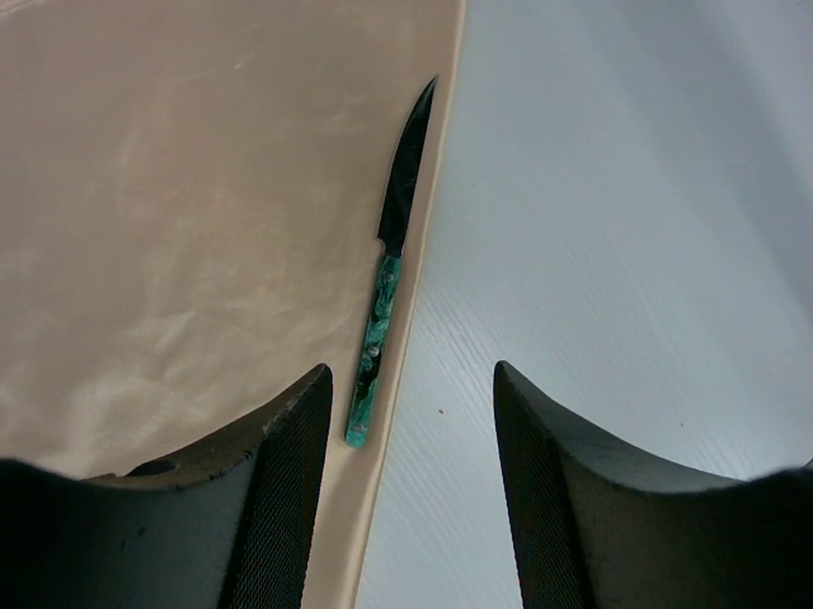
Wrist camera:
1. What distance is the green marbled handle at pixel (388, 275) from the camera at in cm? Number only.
30.3
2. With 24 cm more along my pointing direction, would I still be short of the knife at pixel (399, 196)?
no
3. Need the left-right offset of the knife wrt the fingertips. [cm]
0.7 to the left
